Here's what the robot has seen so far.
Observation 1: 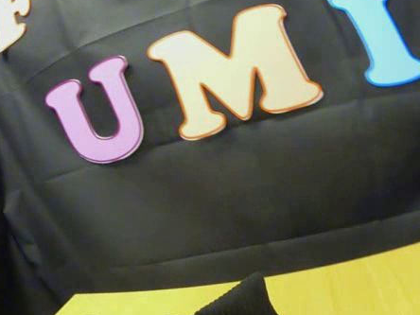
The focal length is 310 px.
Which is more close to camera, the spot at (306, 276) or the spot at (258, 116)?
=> The spot at (306, 276).
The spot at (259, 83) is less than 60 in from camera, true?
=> Yep.
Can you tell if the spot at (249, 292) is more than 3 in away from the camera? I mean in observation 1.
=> Yep.
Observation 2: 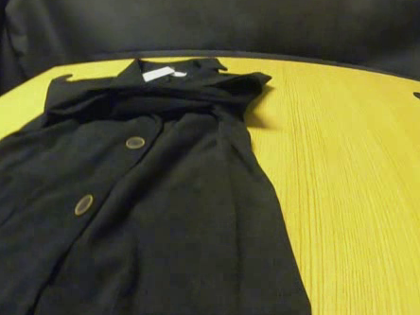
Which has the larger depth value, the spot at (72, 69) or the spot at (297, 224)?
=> The spot at (72, 69).
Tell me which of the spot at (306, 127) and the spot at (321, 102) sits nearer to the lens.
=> The spot at (306, 127).
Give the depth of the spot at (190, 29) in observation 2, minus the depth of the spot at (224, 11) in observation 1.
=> 7.6 in.
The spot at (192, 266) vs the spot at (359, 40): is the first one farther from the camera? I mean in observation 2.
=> Nope.
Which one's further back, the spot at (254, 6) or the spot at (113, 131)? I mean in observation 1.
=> The spot at (113, 131).
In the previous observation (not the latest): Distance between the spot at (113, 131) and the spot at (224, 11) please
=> 18.4 in.
